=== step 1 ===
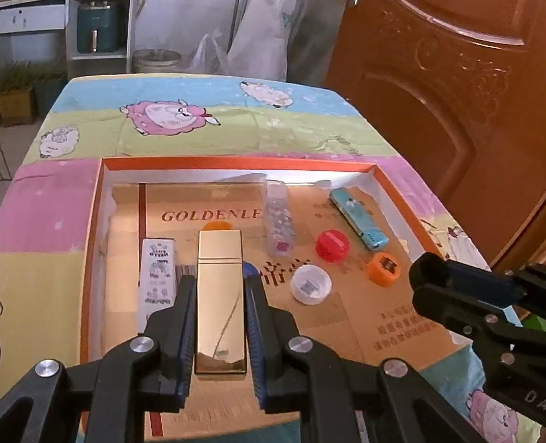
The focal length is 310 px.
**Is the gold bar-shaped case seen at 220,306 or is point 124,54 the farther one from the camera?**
point 124,54

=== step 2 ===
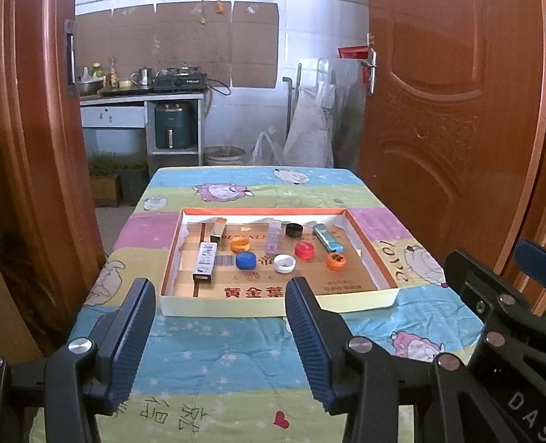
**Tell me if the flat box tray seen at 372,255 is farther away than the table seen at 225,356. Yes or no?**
Yes

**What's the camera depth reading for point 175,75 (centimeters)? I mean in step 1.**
49.9

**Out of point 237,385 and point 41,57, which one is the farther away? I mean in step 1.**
point 41,57

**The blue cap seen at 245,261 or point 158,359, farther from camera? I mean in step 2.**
blue cap seen at 245,261

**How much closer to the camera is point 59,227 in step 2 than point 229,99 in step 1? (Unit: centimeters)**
16.0

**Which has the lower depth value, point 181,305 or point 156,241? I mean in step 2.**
point 181,305

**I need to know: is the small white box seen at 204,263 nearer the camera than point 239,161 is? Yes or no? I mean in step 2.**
Yes

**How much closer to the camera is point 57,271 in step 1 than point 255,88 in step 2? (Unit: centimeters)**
193.1

